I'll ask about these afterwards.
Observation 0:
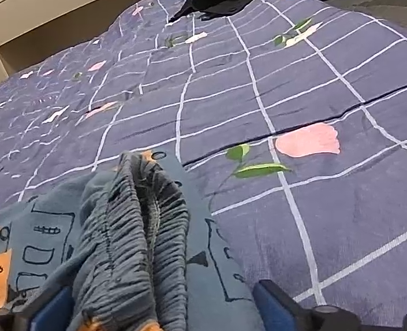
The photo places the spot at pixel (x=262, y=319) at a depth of 12.7 cm.
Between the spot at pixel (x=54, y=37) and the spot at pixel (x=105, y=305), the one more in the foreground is the spot at pixel (x=105, y=305).
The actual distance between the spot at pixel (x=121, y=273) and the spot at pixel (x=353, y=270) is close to 8.2 cm.
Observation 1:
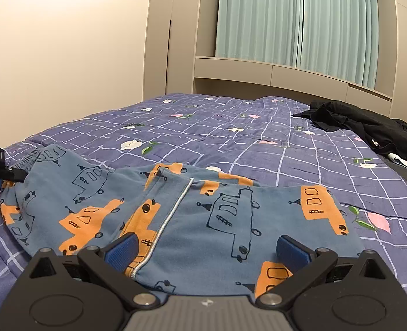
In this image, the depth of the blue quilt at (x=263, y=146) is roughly 40.2 cm.
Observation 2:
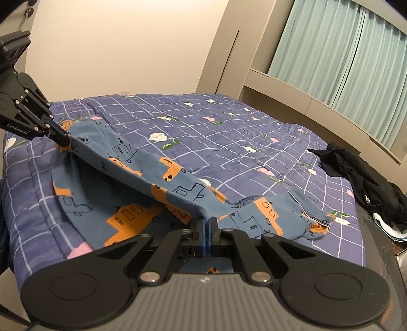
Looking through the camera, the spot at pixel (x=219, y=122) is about 69.1 cm away.
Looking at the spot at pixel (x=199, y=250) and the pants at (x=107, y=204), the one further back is the pants at (x=107, y=204).
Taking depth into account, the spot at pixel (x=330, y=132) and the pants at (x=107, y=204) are 186.3 cm apart.
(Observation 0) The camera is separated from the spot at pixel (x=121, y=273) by 14.0 cm.
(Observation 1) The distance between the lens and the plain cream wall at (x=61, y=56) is 109.6 cm.
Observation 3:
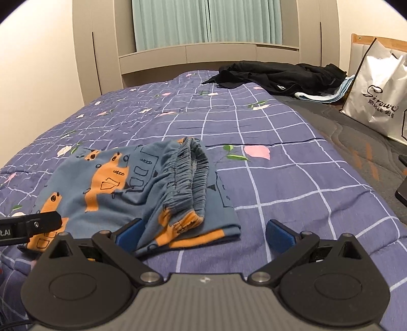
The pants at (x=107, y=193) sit 16.2 cm from the camera.
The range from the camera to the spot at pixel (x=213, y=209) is 15.5 cm.
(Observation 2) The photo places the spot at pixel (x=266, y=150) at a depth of 61.1 cm.
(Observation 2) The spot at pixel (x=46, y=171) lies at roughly 22.6 cm from the camera.
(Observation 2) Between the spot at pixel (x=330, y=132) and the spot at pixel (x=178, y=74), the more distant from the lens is the spot at pixel (x=178, y=74).
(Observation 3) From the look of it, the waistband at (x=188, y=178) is 15.8 cm from the camera.
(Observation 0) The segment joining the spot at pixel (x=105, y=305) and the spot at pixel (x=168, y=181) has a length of 7.1 cm.
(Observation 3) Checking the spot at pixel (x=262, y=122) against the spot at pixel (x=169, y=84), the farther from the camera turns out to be the spot at pixel (x=169, y=84).
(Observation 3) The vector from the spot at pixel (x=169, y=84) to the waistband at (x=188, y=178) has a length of 107.0 cm.
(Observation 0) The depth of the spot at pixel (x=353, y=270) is 14.3 cm.
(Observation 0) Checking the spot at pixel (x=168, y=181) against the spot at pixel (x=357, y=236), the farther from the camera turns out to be the spot at pixel (x=168, y=181).
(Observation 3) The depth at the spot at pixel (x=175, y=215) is 14.3 cm.
